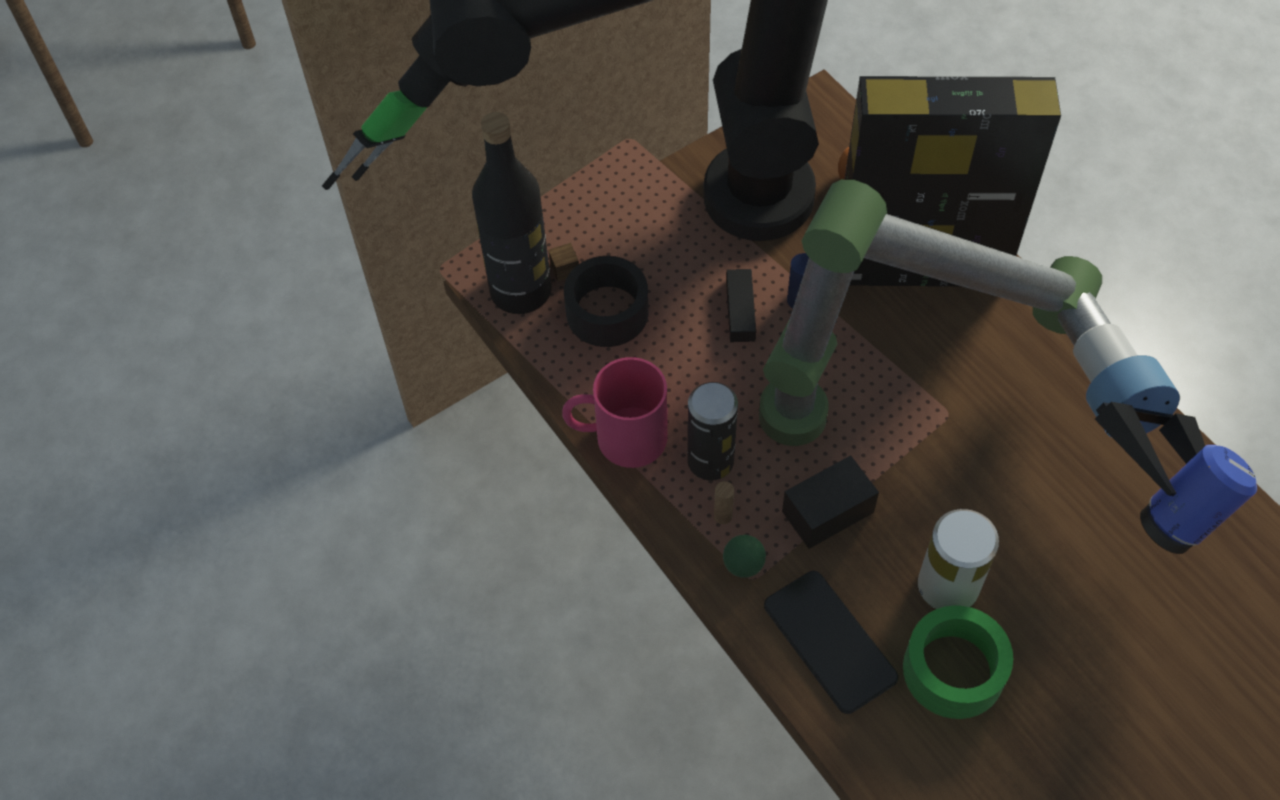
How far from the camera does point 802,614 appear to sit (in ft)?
5.296

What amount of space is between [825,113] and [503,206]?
53.4 cm

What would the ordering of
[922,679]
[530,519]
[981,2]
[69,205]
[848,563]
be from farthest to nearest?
[981,2] → [69,205] → [530,519] → [848,563] → [922,679]

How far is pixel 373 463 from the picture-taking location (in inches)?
100.73

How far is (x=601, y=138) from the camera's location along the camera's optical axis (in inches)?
91.00

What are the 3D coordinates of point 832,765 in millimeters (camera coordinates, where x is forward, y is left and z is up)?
(1537, -195, -371)

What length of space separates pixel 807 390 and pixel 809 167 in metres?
0.394

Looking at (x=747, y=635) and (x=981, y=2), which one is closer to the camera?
(x=747, y=635)

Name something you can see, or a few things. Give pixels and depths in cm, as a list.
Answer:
- can (957, 559): 151.9 cm

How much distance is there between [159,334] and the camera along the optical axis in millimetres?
2704

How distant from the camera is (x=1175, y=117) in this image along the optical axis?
2.915 meters

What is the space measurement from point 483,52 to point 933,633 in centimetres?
78.9

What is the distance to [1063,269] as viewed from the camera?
167.4 centimetres

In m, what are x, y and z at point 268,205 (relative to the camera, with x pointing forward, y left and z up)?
(2.850, 0.699, 0.366)

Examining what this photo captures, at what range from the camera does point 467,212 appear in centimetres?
224.5

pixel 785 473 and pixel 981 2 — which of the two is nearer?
pixel 785 473

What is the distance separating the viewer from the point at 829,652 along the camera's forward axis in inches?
62.65

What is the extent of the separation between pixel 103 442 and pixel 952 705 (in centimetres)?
164.3
